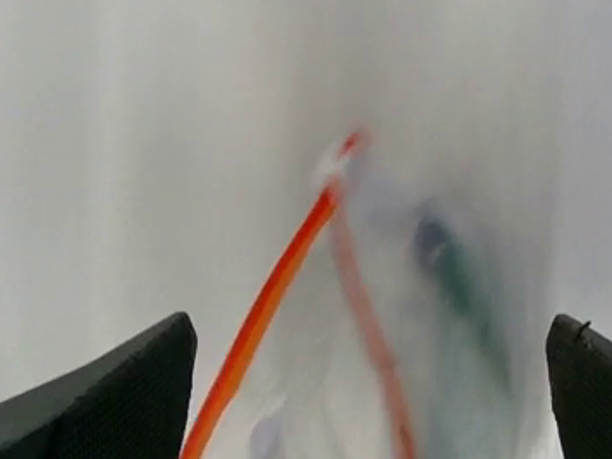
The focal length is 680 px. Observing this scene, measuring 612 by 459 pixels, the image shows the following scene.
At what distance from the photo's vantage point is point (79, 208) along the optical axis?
1.897ft

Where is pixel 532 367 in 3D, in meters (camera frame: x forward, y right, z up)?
(0.422, 0.150, -0.092)

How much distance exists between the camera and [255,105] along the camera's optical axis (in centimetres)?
52.6

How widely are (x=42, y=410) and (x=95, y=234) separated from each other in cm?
49.6

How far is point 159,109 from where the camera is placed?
55.9cm

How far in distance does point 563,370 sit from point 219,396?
406mm

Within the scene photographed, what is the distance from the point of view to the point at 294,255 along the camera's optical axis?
19.78 inches

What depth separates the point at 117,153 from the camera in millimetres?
570

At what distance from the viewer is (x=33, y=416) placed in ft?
0.292

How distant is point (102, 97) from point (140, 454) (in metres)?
0.511

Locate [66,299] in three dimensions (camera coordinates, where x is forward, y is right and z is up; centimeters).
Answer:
(57.4, -20.3, -6.1)

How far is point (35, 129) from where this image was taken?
0.608 meters

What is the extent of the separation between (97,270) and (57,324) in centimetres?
6.0

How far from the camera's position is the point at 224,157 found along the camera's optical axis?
0.532 metres

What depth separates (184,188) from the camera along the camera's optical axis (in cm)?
54.3

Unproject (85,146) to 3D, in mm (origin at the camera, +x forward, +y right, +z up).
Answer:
(583, -186, 68)
